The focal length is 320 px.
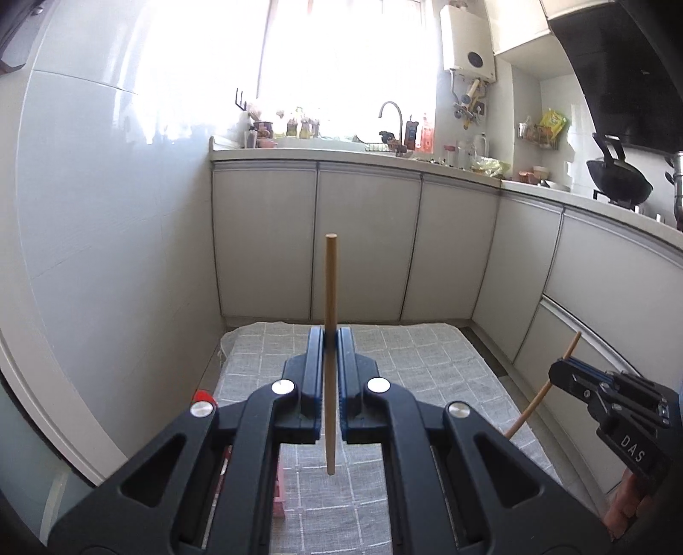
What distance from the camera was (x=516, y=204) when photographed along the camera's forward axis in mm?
810

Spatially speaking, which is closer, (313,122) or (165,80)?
(165,80)

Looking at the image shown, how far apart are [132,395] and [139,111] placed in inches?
23.09

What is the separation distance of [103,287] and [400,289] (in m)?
0.971

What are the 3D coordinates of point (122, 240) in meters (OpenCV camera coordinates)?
(-0.396, -0.054, 0.392)

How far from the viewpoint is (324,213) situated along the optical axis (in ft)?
2.948

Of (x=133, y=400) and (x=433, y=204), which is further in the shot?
(x=433, y=204)

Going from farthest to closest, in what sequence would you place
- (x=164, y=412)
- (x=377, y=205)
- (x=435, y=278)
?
(x=435, y=278), (x=377, y=205), (x=164, y=412)

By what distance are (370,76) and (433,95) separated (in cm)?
37.9

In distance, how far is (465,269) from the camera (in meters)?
1.015

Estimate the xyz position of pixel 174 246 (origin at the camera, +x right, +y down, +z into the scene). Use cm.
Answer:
(-41.0, -6.1, 61.5)

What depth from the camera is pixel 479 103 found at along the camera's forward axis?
3.806ft

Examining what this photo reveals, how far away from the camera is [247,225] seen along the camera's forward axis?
0.894m

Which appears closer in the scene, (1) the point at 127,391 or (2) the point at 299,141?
(1) the point at 127,391

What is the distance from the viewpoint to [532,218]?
0.726 m

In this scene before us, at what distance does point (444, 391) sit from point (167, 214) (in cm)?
74.6

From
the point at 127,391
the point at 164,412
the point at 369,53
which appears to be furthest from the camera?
the point at 369,53

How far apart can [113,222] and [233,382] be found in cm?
37.5

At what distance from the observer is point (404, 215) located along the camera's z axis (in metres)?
0.919

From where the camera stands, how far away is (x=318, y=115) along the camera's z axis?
126.8cm

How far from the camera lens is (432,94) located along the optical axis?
1192 millimetres

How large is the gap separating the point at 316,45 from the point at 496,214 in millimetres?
1338

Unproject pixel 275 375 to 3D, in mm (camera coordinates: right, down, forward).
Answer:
(-100, 204, 470)
